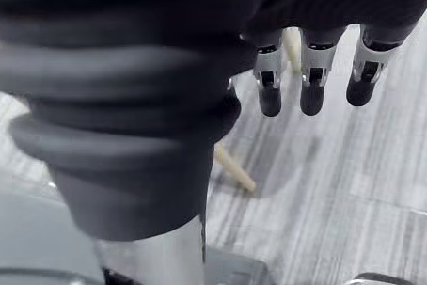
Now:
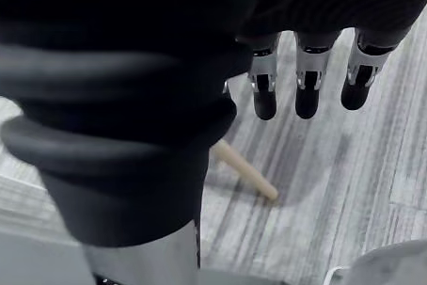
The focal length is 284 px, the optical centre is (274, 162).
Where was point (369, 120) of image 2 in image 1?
[336, 126]
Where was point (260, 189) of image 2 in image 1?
[240, 182]
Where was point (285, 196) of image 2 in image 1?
[262, 188]
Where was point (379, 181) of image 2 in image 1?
[341, 177]
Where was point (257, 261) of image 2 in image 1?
[237, 244]
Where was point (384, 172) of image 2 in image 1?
[345, 170]
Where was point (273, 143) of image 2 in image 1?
[252, 141]
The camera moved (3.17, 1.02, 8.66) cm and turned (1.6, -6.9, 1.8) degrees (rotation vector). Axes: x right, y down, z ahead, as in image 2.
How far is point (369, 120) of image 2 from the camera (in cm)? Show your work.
Same point in image 1: (336, 126)
Lens distortion: small
Corrected for the turn = (336, 126) rotated by (-1.6, 6.9, -1.8) degrees = (372, 130)
Parallax in y = 130 - 120 = 10 px
Pixels from centre = 130 - 162 = -32 px
Depth = (focal length * move down - pixels from centre * move ahead) / parallax = (284 * 1.02 - (-32) * 8.66) / 10 = (289.68 - (-277.12)) / 10 = 566.8 / 10 = 56.7 cm
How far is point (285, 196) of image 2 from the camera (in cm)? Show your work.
Same point in image 1: (262, 188)
Lens distortion: small
Corrected for the turn = (262, 188) rotated by (-1.6, 6.9, -1.8) degrees = (297, 196)
Parallax in x = 297 - 285 = 12 px
Pixels from centre = 297 - 274 = 23 px
Depth = (focal length * move right - pixels from centre * move ahead) / parallax = (284 * 3.17 - 23 * 8.66) / 12 = (900.28 - 199.18) / 12 = 701.1 / 12 = 58.4 cm
